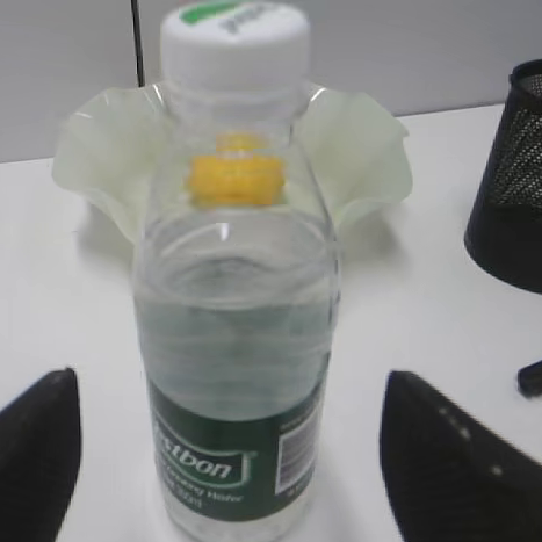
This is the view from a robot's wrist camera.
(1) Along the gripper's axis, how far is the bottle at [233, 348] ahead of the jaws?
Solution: That'd be 2.5 cm.
